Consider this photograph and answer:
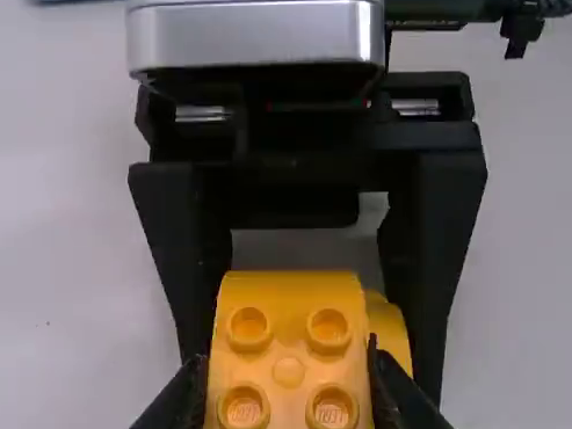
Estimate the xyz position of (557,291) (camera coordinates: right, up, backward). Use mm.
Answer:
(102, -29, -168)

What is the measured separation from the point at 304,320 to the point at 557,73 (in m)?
0.243

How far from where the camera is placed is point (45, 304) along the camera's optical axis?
181 millimetres

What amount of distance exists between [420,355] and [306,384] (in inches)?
1.48

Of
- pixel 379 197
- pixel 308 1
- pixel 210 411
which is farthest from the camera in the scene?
pixel 379 197

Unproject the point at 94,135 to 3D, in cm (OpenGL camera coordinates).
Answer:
(-10.8, 4.5, -25.5)

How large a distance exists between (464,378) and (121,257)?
0.142 metres

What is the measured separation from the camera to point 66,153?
0.808 feet

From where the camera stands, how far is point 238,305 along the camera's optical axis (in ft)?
0.376

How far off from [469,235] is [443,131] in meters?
0.029

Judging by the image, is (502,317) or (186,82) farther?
(502,317)

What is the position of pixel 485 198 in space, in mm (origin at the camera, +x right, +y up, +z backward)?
(89, 7, -202)

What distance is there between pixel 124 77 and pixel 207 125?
0.196m

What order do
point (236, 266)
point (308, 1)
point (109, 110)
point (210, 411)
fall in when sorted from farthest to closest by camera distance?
point (109, 110), point (236, 266), point (210, 411), point (308, 1)

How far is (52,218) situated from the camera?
0.213m

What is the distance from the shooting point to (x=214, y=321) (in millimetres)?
127

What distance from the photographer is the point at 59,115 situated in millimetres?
272

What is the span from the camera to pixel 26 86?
0.980 feet

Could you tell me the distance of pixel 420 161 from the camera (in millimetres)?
122

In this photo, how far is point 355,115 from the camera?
0.126 m

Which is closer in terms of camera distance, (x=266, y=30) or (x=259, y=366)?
(x=266, y=30)

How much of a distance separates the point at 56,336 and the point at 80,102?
164 millimetres

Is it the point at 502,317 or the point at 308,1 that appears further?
the point at 502,317
